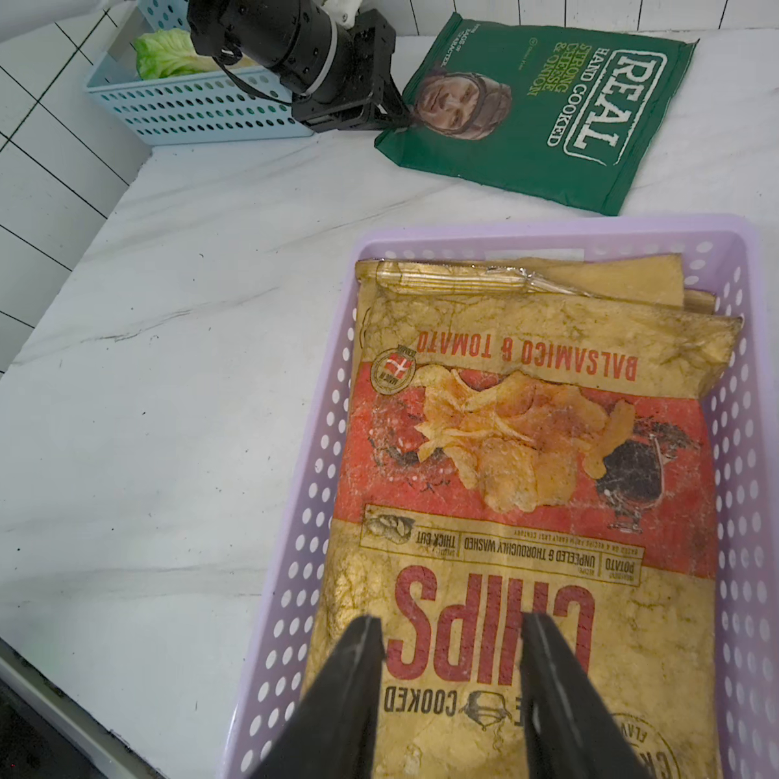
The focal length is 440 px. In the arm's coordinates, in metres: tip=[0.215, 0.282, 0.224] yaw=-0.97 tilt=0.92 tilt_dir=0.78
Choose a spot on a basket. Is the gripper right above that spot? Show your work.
Basket: at (759, 696)
Spot straight below the gripper: (522, 621)
Gap right in the picture: about 0.106 m
Gap up in the picture: about -0.028 m
Picture right, in the arm's axes = (cos(yaw), sin(yaw)) = (cos(-0.97), sin(-0.97)) = (0.565, -0.825)
Picture up, in the arm's axes = (-sin(yaw), cos(yaw)) = (0.825, 0.565)
Move = gap right * picture right + gap up * picture up = 0.106 * (0.565, -0.825) + (-0.028) * (0.825, 0.565) = (0.037, -0.103) m
New position = tip + move = (0.215, 0.282) + (0.037, -0.103) = (0.252, 0.179) m
Distance to move = sqrt(0.037^2 + (-0.103)^2) = 0.109 m
Lined up (within 0.02 m)? 0.109 >= 0.02, so no
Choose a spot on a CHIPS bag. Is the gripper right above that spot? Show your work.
CHIPS bag: at (525, 488)
Spot straight below the gripper: (522, 621)
Gap right in the picture: about 0.007 m
Gap up in the picture: about 0.063 m
Picture right, in the arm's axes = (cos(yaw), sin(yaw)) = (cos(-0.97), sin(-0.97)) = (0.565, -0.825)
Picture up, in the arm's axes = (-sin(yaw), cos(yaw)) = (0.825, 0.565)
Move = gap right * picture right + gap up * picture up = 0.007 * (0.565, -0.825) + 0.063 * (0.825, 0.565) = (0.056, 0.030) m
New position = tip + move = (0.215, 0.282) + (0.056, 0.030) = (0.271, 0.312) m
Distance to move = sqrt(0.056^2 + 0.030^2) = 0.064 m
Lined up (within 0.02 m)? 0.064 >= 0.02, so no
